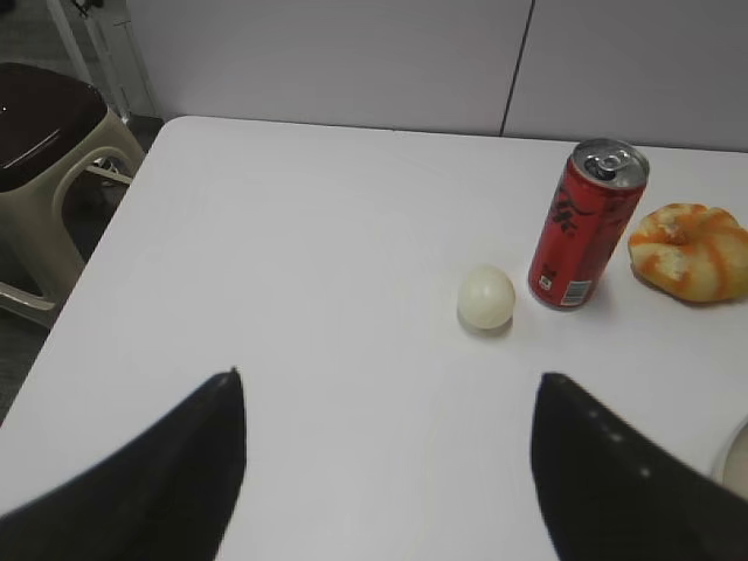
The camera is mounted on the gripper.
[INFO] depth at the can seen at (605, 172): 39.9 centimetres
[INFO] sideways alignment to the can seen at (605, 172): 15.6 centimetres right
